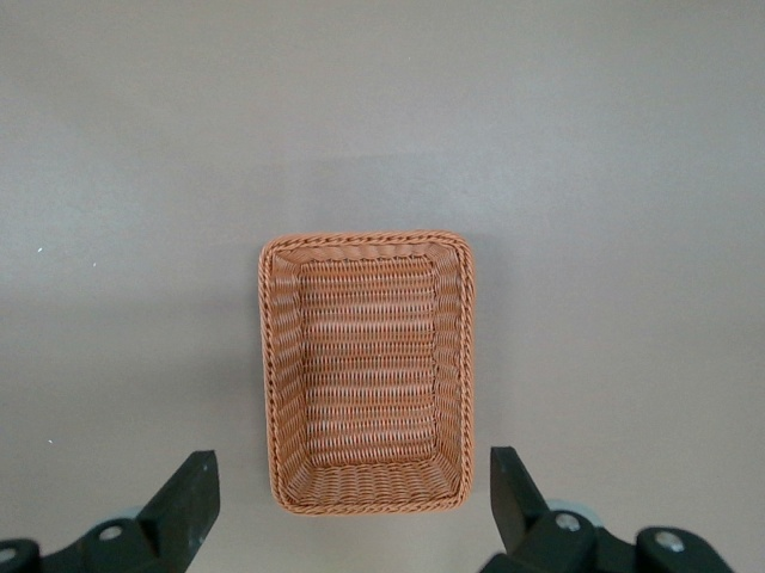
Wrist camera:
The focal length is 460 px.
Depth-wise, along the approach, the basket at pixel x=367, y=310 lies in front of the fingers by 416 millimetres.
